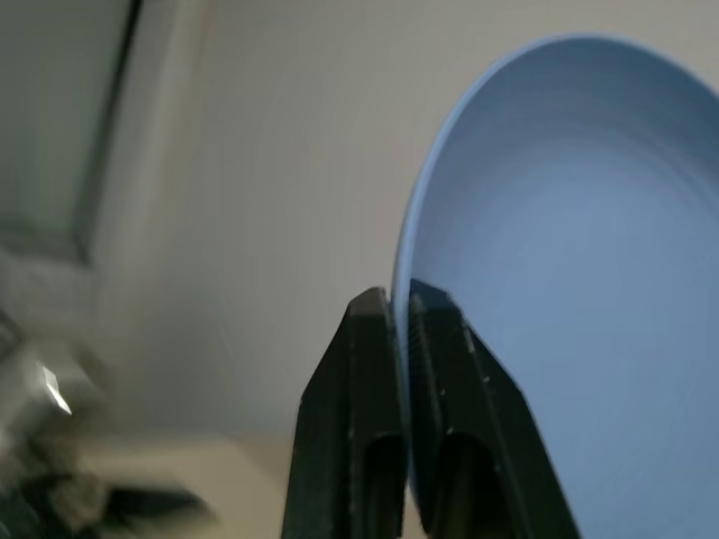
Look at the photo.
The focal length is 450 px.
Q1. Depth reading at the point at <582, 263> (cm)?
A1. About 13.9cm

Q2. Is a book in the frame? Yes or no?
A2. No

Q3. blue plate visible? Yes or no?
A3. Yes

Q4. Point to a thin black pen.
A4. No thin black pen in view

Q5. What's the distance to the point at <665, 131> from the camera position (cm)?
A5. About 15.4cm

